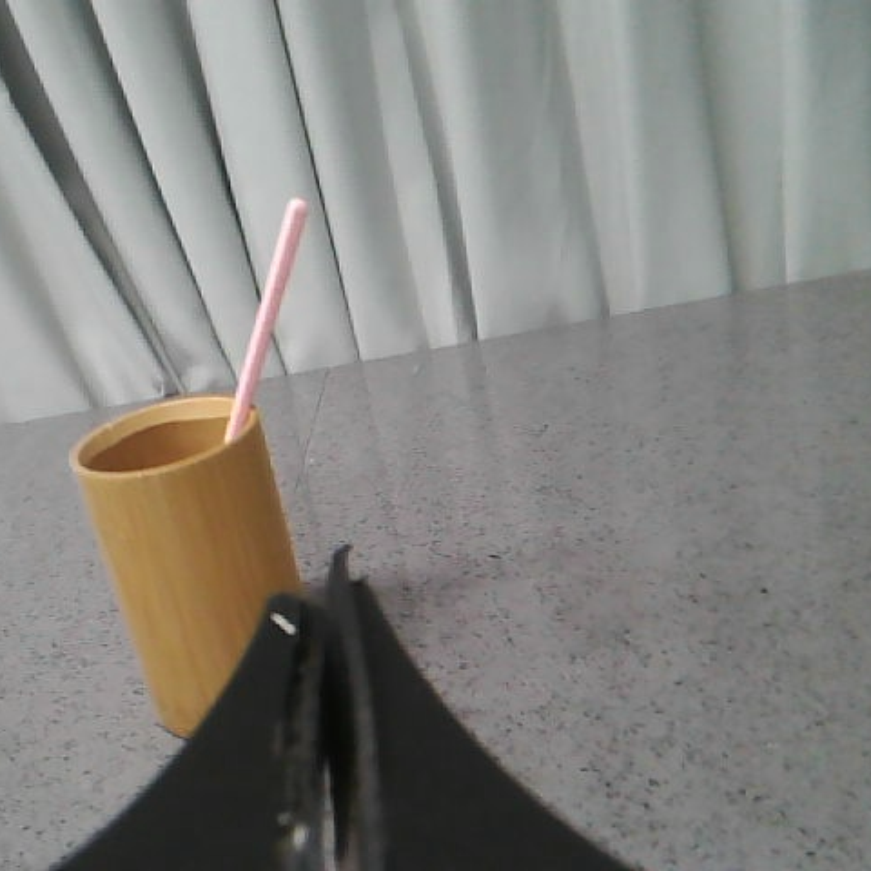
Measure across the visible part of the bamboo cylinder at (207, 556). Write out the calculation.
Actual size ≈ 7.5 cm
Endpoints: (115, 588), (287, 530)
Size in the image = √((287 − 115)² + (588 − 530)²) = 182 px
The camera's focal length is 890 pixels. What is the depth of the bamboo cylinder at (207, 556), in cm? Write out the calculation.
Depth = focal length × actual size ÷ size in the image = 890 × 7.5 ÷ 182 = 36.7 cm
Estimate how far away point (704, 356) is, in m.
0.650
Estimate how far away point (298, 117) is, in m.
0.743
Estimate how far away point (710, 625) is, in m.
0.385
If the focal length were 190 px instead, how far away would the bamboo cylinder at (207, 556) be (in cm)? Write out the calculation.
Depth = focal length × actual size ÷ size in the image = 190 × 7.5 ÷ 182 = 7.8 cm
